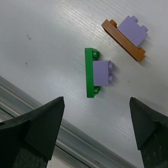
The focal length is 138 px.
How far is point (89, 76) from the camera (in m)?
0.174
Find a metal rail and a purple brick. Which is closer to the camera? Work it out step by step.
Metal rail: pixel (29, 101), depth ≈ 23.3 cm
Purple brick: pixel (132, 30), depth ≈ 15.7 cm
Comparison: 15.7 < 23.3
Closer to the camera: purple brick
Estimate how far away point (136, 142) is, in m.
0.215
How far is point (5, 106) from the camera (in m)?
0.245
